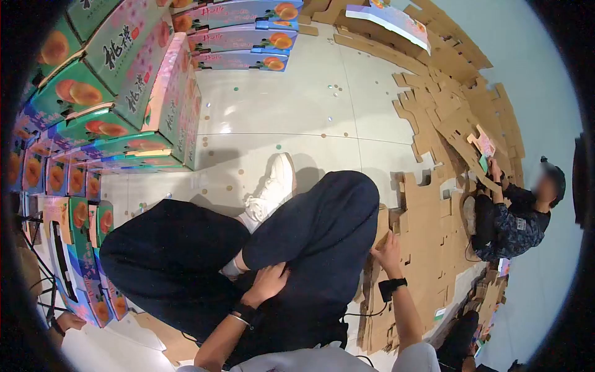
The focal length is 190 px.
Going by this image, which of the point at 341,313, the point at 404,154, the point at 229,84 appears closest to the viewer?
the point at 341,313

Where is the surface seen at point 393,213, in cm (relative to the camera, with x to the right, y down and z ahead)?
(34.6, 11.6, 62.4)

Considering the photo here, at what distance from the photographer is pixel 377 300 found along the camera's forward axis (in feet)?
1.710

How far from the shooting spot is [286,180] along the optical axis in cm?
46.8

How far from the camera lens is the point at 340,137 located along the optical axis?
0.636 meters

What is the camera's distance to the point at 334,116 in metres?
0.643

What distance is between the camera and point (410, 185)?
64.3 cm

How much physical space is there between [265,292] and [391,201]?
0.534m

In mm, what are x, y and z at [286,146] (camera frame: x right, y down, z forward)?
(-39, -111, 582)

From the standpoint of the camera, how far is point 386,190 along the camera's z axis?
0.656 meters

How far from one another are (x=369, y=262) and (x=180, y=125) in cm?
67.5

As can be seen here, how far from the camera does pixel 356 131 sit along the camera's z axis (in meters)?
0.657

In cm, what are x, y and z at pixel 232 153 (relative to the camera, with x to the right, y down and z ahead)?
(-19.5, -8.4, 53.3)

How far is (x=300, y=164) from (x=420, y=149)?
1.949 feet

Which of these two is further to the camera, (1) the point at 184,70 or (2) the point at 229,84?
(2) the point at 229,84

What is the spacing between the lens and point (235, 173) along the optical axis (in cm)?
53.0

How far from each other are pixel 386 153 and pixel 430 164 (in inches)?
12.28

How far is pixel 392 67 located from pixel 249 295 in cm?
116.6

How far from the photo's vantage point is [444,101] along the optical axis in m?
0.879

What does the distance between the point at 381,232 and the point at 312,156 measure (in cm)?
34.0

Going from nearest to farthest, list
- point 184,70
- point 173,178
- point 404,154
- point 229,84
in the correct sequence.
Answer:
point 184,70, point 173,178, point 229,84, point 404,154

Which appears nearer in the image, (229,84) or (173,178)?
(173,178)
